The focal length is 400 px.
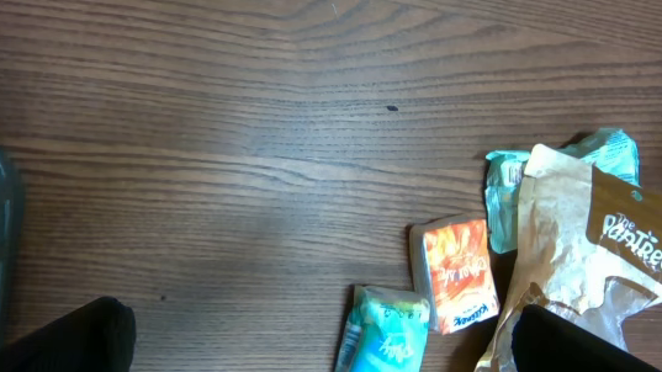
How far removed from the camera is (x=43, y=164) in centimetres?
23.7

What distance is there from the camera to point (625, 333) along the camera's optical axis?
0.355 meters

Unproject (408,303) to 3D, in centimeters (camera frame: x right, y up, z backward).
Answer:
(5.1, -7.8, -26.9)

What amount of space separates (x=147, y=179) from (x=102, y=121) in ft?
0.147

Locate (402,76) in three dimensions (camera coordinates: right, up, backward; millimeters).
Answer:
(53, 81, -296)

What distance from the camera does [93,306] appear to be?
0.085 m

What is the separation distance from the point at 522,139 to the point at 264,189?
20.9cm

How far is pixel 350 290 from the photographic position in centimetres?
29.0

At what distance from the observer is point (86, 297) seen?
9.65 inches

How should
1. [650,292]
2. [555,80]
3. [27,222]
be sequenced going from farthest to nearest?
[555,80] → [650,292] → [27,222]

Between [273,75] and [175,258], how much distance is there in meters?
0.138

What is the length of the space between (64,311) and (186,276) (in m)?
0.075

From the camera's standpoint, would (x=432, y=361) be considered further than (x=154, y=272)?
Yes

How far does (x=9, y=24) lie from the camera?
0.231 meters

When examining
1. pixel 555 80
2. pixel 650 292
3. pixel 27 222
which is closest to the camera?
pixel 27 222

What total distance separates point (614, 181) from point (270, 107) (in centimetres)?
25.0

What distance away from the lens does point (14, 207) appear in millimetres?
208

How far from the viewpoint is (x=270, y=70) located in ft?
0.890

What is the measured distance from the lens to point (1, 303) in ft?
0.658

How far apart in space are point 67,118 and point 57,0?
0.072m

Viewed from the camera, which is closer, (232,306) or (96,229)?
(96,229)

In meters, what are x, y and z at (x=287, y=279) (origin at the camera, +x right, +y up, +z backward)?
(-0.030, -0.064, -0.278)
